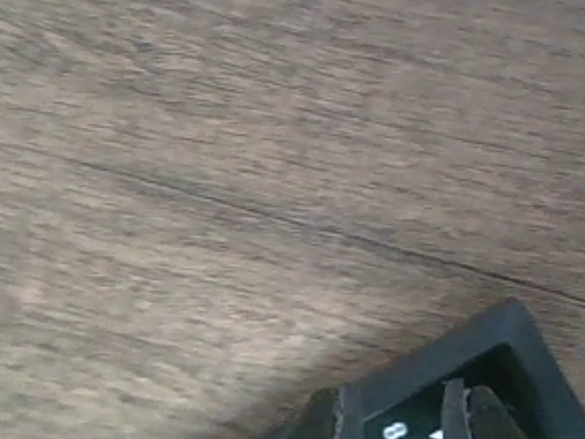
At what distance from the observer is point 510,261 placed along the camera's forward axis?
0.155m

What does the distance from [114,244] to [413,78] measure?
0.072m

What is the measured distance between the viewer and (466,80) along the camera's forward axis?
0.160 metres

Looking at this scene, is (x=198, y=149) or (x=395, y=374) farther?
(x=198, y=149)

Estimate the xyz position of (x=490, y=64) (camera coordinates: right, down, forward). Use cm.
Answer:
(4.1, -3.2, 15.9)

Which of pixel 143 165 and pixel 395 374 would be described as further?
pixel 143 165

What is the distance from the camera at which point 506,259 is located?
0.155m

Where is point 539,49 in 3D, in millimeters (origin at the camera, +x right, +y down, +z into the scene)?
(51, -35, 157)

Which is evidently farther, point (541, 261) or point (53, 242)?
point (53, 242)

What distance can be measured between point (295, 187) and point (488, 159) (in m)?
0.040

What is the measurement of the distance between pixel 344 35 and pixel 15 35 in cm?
7.5

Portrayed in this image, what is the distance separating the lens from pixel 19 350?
0.582 ft

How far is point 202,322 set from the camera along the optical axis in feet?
0.554

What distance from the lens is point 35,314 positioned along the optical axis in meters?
0.177

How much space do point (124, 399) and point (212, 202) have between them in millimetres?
44

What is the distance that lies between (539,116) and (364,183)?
0.126ft

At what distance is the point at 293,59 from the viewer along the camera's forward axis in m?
0.169

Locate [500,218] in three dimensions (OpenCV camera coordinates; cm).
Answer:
(4.2, 0.0, 15.6)

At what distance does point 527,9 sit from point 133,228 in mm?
95

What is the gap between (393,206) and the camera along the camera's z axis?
0.162 m

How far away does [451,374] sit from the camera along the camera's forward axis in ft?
0.459
